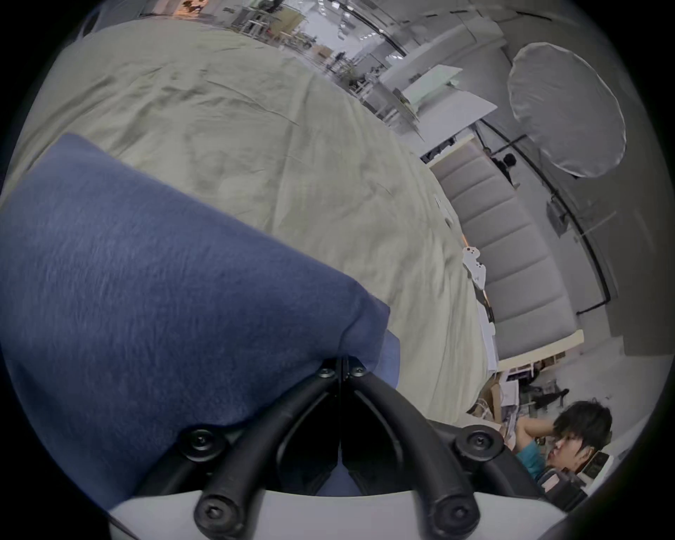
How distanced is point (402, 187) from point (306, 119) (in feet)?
0.76

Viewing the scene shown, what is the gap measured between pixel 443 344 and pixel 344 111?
523 millimetres

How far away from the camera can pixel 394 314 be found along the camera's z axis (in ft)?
0.57

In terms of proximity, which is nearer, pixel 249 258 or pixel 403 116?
pixel 249 258

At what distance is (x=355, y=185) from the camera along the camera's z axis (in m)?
0.23

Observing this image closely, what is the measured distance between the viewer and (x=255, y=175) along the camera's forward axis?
0.12 meters

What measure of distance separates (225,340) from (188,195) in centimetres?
8.1

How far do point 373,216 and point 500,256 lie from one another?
76.4cm

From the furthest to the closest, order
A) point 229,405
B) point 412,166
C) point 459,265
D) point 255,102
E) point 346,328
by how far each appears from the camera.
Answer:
point 412,166, point 459,265, point 255,102, point 346,328, point 229,405

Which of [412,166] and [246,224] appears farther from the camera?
[412,166]

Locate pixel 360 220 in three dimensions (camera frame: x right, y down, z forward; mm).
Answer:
(23, -52, 200)

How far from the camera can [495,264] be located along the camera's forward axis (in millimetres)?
666

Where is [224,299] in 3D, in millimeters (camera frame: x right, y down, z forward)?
(-53, 13, 83)

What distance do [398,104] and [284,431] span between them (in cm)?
368.5

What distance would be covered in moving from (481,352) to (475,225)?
63.0 centimetres

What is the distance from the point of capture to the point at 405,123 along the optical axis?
2874 millimetres

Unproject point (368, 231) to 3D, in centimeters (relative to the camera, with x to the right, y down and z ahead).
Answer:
(3.2, -4.0, 20.2)

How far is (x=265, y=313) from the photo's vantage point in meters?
0.10

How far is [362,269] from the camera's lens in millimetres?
168

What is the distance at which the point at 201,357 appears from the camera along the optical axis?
7.0 centimetres

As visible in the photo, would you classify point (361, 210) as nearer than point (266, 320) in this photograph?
No

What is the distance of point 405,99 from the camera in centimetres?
252.3

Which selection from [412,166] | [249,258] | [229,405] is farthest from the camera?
[412,166]
